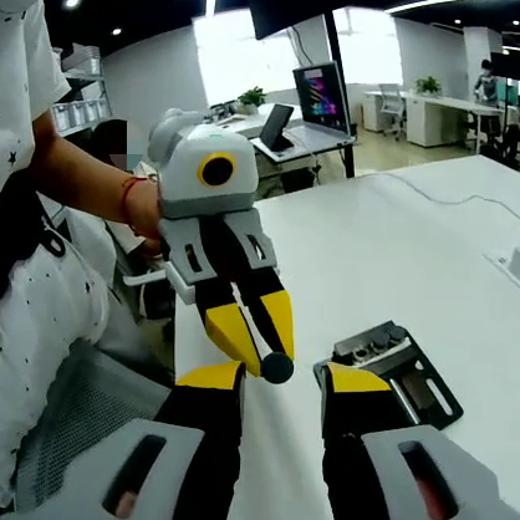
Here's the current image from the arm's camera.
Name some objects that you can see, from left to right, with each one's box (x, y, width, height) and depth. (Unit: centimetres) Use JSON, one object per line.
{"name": "green potted plant", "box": [238, 87, 27, 27], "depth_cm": 279.0}
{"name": "white desk", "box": [251, 124, 105, 40], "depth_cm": 80.9}
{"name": "black monitor", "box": [259, 104, 35, 47], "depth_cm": 81.9}
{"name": "black monitor", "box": [294, 62, 56, 72], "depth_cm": 75.1}
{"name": "white desk", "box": [364, 91, 137, 56], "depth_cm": 285.9}
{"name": "gray office chair", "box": [379, 83, 27, 56], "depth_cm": 335.0}
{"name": "green potted plant", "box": [416, 76, 26, 20], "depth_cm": 284.3}

